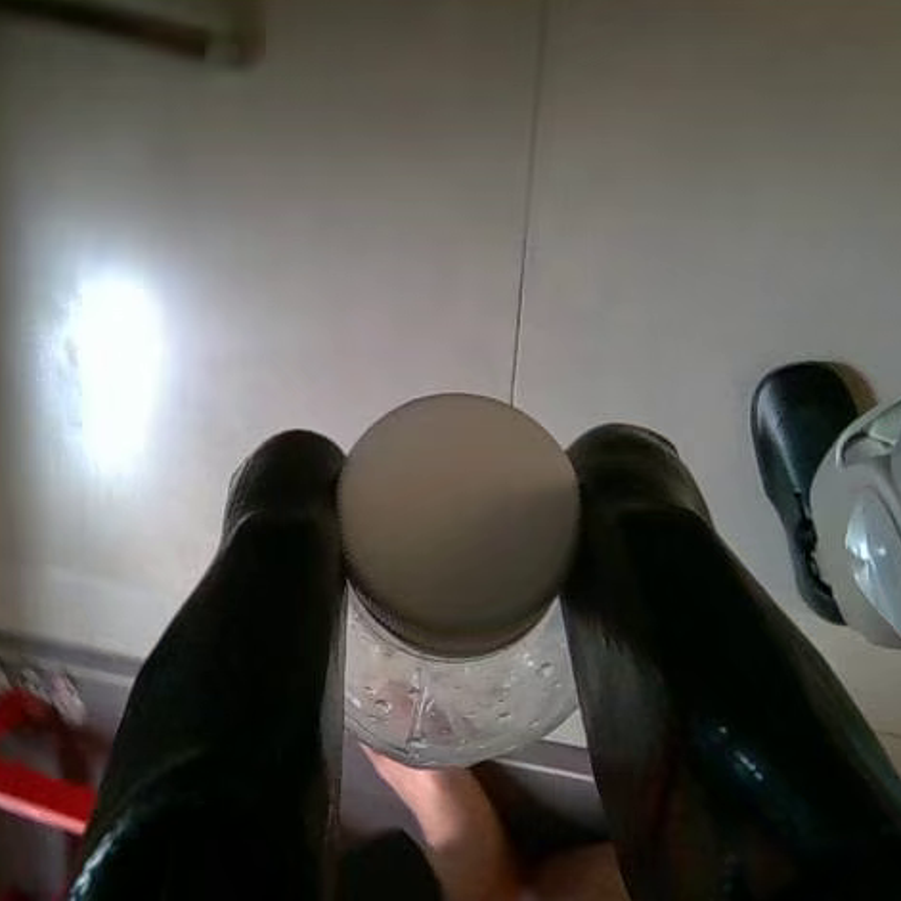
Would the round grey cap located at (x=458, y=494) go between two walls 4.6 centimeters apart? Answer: Yes
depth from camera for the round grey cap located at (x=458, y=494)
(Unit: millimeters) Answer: 85 millimeters
